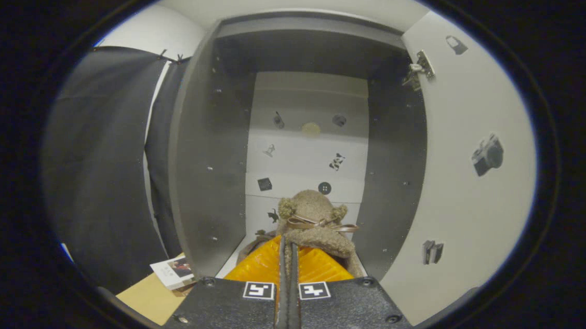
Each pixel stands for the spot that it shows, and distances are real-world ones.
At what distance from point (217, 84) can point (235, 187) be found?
0.897 ft

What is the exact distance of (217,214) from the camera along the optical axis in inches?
11.86

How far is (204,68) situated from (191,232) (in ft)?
0.988

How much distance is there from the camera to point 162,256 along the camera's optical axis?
64.6cm

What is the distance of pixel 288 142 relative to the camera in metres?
0.457

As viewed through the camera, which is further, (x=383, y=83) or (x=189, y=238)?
(x=383, y=83)

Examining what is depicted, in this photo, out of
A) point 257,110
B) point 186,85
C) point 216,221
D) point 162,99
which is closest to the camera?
point 186,85

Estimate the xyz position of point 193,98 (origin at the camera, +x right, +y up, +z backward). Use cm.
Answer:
(-14.2, 11.2, -19.2)

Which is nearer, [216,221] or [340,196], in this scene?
[216,221]

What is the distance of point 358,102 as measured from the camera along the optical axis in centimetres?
43.3

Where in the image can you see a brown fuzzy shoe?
[312,210]

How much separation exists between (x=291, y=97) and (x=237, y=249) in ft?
1.689

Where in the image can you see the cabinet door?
(468, 189)

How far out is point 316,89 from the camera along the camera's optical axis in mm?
436

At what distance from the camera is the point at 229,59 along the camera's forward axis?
261 mm

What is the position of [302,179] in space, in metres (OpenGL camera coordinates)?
(0.026, -0.049, -0.467)

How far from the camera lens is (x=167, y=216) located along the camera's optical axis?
704 mm

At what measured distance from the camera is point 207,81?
0.212 m

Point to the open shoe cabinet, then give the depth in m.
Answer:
(209,153), 0.264 m

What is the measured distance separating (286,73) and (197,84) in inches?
12.79

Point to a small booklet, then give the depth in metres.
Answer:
(173,271), 0.366 metres
